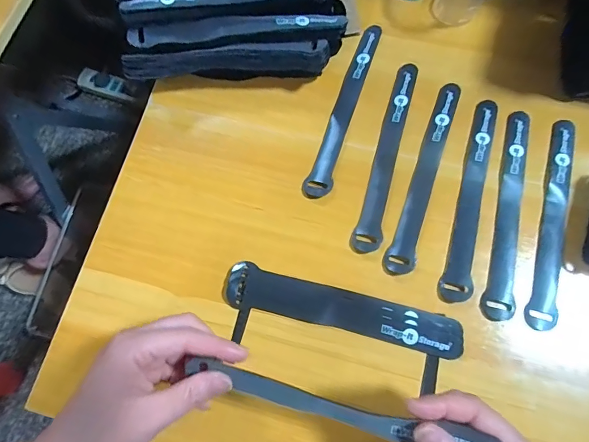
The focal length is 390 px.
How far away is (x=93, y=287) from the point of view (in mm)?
346

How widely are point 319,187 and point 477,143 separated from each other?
6.43 inches

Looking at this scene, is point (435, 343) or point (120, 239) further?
point (120, 239)

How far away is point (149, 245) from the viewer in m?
0.355

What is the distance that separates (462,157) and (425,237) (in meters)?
0.094

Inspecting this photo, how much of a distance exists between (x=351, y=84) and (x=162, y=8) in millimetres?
197

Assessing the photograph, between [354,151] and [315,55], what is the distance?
101 mm

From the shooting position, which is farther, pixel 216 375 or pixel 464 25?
pixel 464 25

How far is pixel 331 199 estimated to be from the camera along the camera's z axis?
36.5cm

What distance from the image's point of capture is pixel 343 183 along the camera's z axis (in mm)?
367

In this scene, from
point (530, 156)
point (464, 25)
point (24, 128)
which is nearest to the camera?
point (530, 156)

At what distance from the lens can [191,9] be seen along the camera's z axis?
366mm

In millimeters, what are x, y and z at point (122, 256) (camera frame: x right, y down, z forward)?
(-156, 33, 349)

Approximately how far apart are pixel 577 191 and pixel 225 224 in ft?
1.096

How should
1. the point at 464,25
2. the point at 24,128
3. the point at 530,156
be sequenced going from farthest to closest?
the point at 24,128, the point at 464,25, the point at 530,156

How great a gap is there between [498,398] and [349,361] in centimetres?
12.2

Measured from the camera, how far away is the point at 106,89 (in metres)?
1.038

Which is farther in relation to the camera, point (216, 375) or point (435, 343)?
point (435, 343)

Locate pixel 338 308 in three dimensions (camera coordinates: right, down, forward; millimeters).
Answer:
(39, 76, 337)

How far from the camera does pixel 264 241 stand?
14.03 inches

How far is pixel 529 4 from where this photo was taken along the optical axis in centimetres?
46.5

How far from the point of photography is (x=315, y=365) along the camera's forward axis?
32.6 centimetres

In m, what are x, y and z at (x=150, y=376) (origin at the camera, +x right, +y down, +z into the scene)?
(-0.101, 0.109, 0.271)
